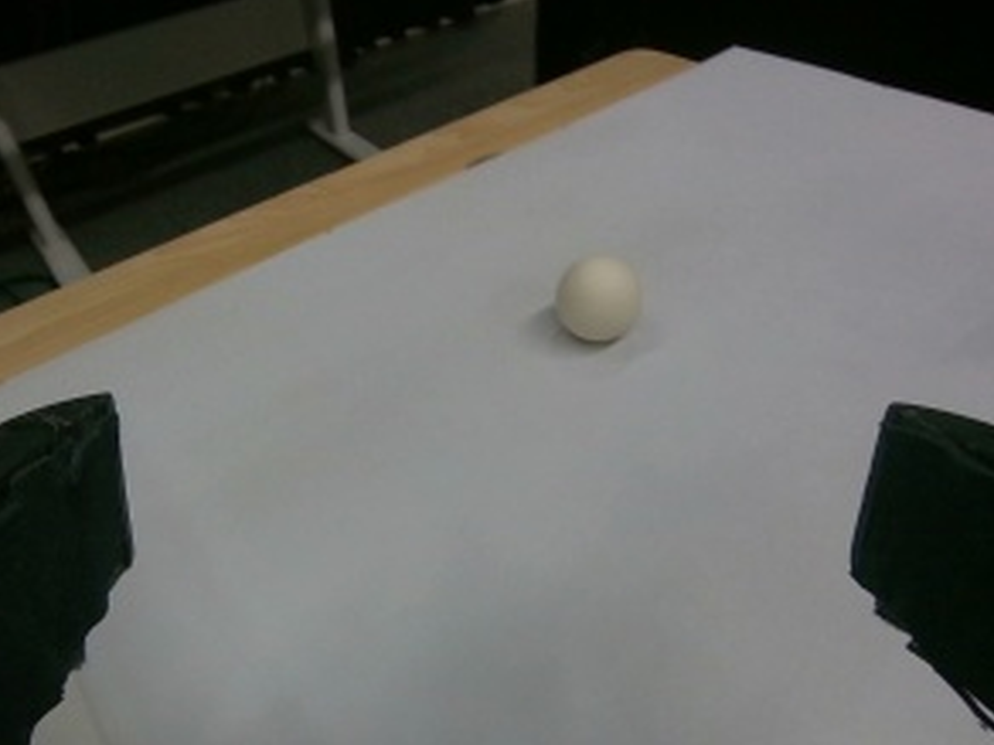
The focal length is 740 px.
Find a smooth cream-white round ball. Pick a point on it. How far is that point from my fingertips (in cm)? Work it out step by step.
Where the fingertips would meet: at (485, 447), depth: about 11.4 cm
Smooth cream-white round ball: at (600, 290), depth: about 33.6 cm
Ahead = object depth - fingertip depth = 33.6 - 11.4 = 22.2 cm
Right of the fingertips: about 7.1 cm
Down from the fingertips: about -5.7 cm
Total distance = sqrt(ahead^2 + right^2 + down^2) = sqrt(22.2^2 + 7.1^2 + (-5.7)^2) = 24.0 cm
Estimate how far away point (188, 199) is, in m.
1.842
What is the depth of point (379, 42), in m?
2.425
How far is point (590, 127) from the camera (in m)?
0.525
